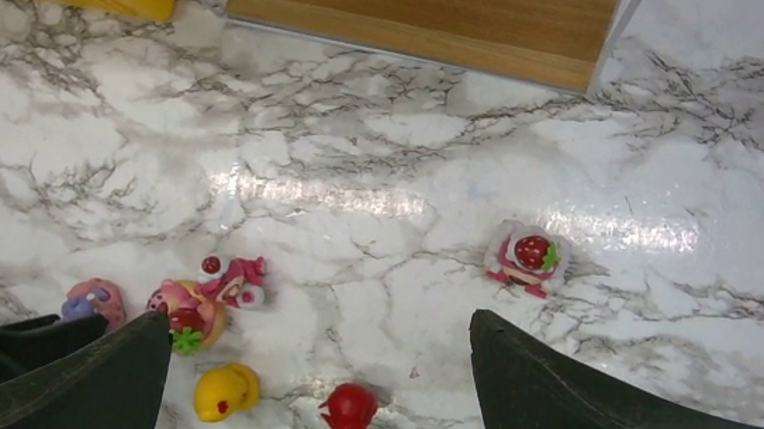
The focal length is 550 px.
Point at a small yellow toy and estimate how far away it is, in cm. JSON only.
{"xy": [228, 387], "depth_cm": 40.4}
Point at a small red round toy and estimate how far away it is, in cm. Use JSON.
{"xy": [351, 404], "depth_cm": 37.8}
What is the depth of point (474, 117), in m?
0.408
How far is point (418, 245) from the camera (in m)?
0.415
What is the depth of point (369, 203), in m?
0.427
